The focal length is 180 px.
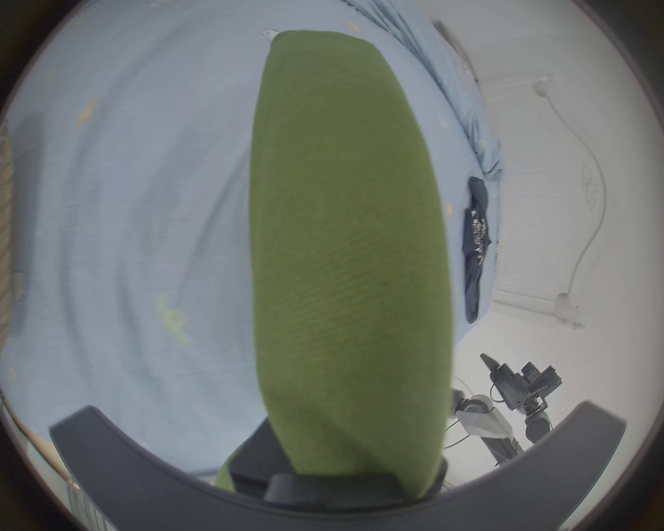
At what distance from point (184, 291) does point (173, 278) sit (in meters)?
0.015

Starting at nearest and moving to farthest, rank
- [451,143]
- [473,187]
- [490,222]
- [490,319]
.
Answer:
1. [451,143]
2. [473,187]
3. [490,222]
4. [490,319]

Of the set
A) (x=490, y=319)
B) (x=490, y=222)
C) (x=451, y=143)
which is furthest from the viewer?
(x=490, y=319)

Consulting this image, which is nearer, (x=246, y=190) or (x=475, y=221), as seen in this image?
(x=246, y=190)

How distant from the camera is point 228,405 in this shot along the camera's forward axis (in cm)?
16.2

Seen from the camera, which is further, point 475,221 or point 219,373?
point 475,221

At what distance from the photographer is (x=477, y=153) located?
1.515ft

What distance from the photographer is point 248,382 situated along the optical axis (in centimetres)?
17.4

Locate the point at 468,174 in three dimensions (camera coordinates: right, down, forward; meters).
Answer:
(0.420, -0.282, 0.434)

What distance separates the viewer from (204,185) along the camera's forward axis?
0.425 ft

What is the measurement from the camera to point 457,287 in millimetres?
452

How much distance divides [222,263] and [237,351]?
9.4cm

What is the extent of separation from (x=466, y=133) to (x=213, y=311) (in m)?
0.791

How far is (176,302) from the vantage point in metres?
0.129

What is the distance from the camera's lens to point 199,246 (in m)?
0.136

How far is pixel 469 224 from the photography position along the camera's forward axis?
41.6cm

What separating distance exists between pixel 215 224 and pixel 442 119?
0.548 m

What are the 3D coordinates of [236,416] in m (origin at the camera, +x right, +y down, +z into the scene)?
(-0.122, 0.191, 0.167)

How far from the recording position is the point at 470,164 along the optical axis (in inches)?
17.50

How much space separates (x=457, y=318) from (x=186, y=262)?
2.180 ft

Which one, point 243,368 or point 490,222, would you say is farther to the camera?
point 490,222

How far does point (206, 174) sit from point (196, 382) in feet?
0.688

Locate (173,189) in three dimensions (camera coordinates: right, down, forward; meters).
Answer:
(-0.137, -0.066, 0.115)
